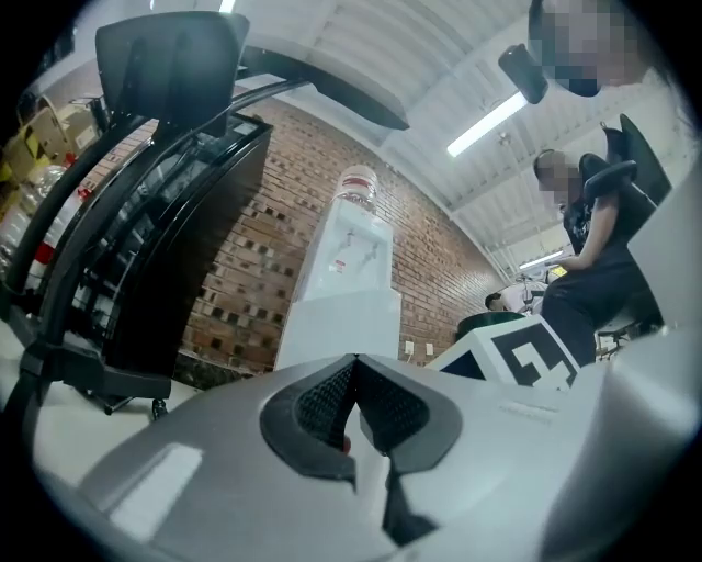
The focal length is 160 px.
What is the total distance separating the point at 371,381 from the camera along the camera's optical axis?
0.09m

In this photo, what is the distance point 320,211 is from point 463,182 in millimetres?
2570

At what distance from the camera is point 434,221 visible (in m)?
2.02

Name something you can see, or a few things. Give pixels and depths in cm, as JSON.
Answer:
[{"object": "dispenser", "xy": [347, 273], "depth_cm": 55.6}]

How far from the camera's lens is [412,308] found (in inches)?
49.20

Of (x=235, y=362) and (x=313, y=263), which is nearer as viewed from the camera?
(x=313, y=263)

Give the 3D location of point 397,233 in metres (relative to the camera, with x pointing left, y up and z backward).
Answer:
(-0.400, 0.402, -1.440)

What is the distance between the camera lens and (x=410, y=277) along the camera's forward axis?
4.433ft

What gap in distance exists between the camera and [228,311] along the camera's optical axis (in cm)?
61.1

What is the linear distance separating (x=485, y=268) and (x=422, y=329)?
282.8cm

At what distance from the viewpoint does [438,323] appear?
1386 millimetres

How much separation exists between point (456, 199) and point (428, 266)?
1.92m

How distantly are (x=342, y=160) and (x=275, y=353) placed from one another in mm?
1611

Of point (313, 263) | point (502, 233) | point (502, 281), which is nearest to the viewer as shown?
point (313, 263)

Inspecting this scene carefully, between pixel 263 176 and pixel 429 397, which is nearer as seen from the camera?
pixel 429 397

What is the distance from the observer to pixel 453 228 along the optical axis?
238.5 cm

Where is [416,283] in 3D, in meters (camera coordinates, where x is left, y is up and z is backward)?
(-0.539, -0.051, -1.367)

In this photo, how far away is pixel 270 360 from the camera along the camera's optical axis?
0.64 metres
